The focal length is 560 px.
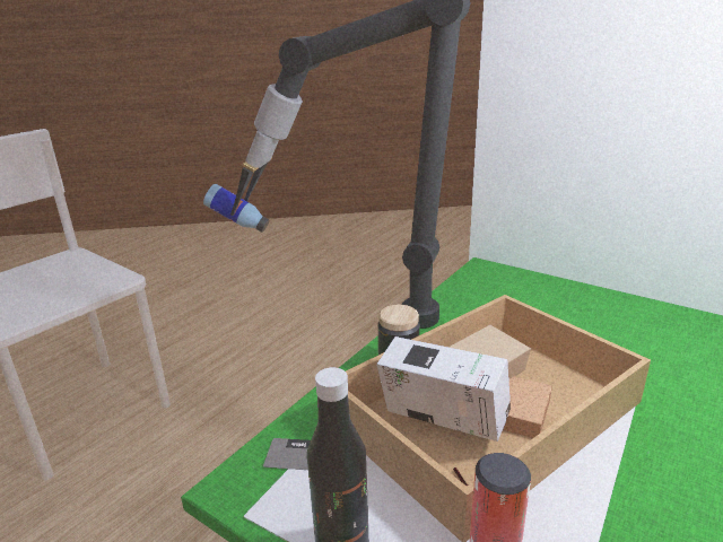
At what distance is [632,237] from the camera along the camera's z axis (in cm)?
109.1

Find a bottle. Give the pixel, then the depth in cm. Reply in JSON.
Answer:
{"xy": [337, 465], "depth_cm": 54.0}

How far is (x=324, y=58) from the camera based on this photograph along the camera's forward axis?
35.89 inches

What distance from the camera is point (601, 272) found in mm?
1152

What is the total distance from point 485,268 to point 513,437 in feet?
1.802

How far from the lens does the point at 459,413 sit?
729mm

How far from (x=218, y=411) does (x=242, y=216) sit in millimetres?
937

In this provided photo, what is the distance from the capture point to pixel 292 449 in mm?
763

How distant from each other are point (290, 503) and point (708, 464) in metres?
0.535

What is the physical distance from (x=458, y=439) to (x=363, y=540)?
221mm

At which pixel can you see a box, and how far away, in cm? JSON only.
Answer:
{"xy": [446, 386], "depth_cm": 71.0}

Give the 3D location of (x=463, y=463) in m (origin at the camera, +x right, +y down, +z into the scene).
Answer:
(0.133, 0.250, 0.729)

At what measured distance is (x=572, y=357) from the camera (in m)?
0.898

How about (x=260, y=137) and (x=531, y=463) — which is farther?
(x=260, y=137)

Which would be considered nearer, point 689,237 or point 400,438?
point 400,438

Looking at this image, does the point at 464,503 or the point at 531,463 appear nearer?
the point at 464,503

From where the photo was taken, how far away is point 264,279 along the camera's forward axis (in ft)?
8.675

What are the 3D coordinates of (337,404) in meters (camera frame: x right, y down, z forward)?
(-0.023, 0.125, 0.524)

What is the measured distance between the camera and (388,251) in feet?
9.499
